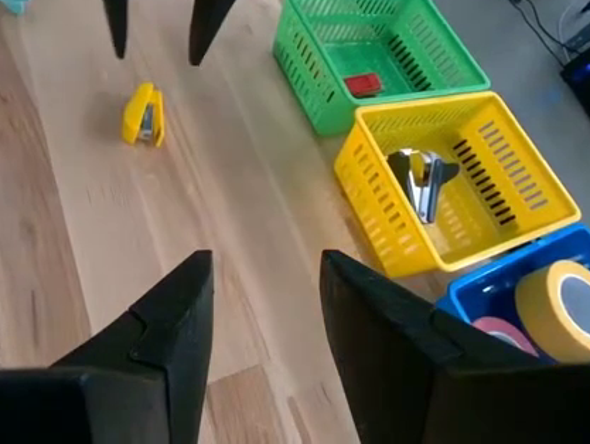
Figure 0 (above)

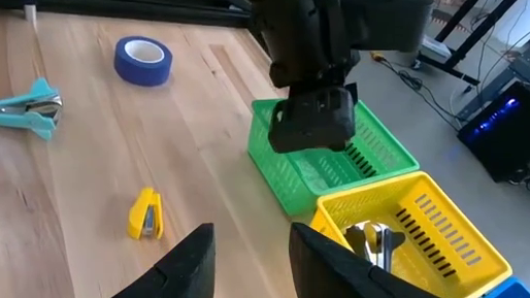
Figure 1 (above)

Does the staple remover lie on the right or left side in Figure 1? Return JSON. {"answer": "left"}
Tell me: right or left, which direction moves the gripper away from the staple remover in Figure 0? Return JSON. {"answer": "left"}
